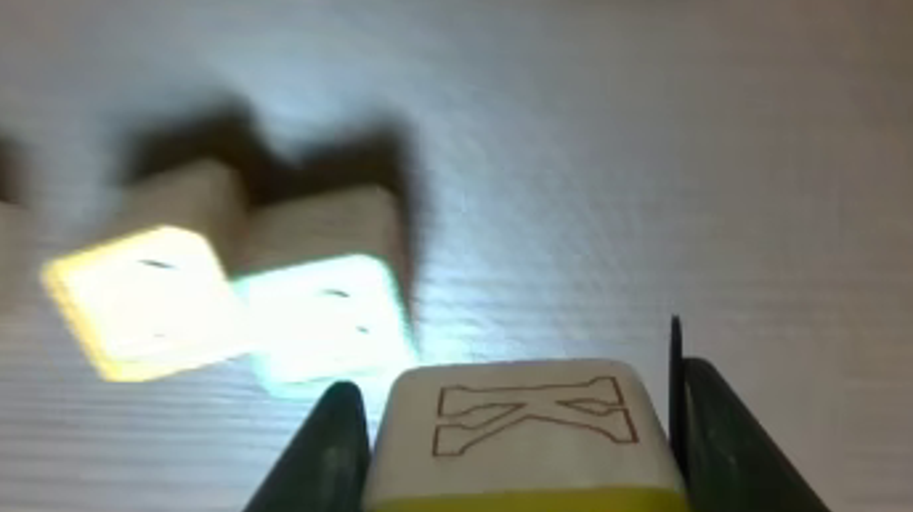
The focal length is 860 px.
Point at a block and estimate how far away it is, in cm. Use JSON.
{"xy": [524, 497], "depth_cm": 7.1}
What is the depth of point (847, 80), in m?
0.195
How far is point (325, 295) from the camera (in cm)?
17.4
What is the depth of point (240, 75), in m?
0.187
